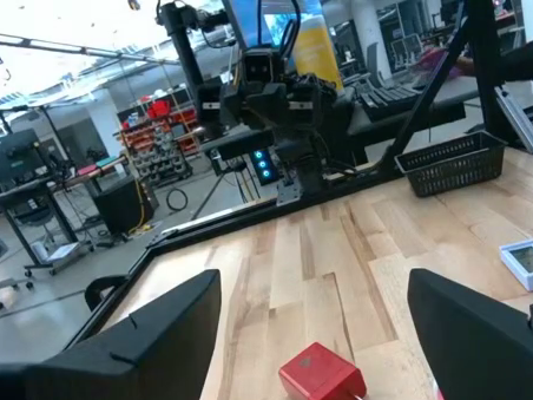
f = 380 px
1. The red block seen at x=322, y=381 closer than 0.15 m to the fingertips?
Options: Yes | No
No
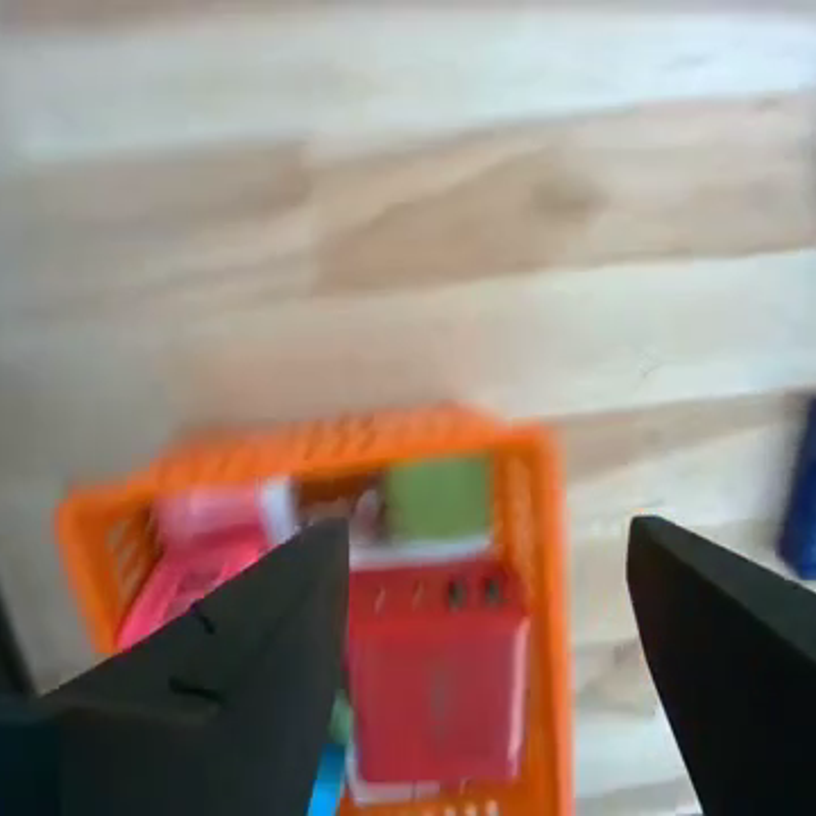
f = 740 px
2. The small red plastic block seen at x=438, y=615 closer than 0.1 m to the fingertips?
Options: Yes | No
Yes
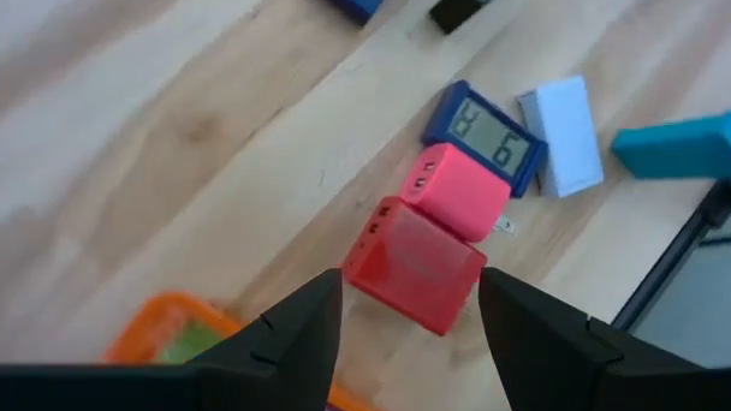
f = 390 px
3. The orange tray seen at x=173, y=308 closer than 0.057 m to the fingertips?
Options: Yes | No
No
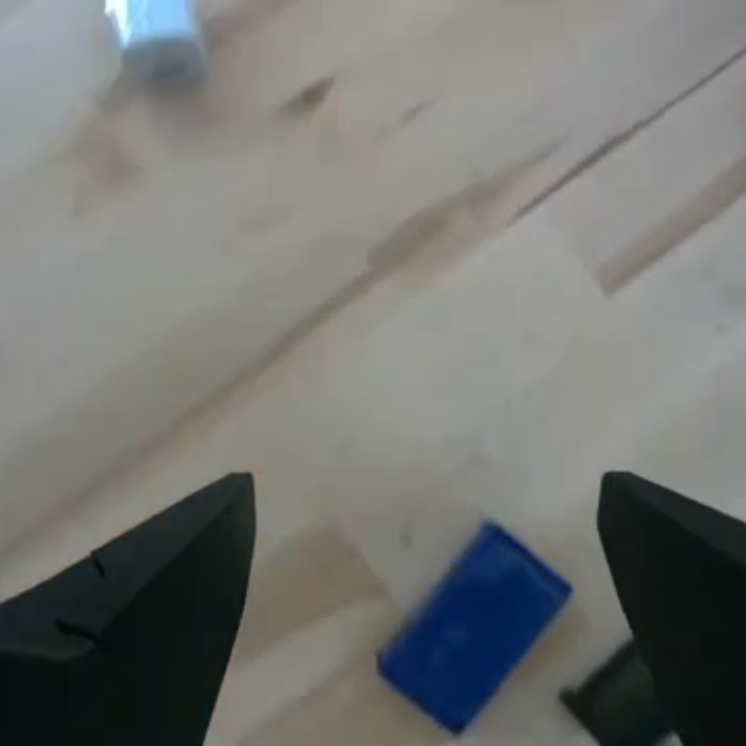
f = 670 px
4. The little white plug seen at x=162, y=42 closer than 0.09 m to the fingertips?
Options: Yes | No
No
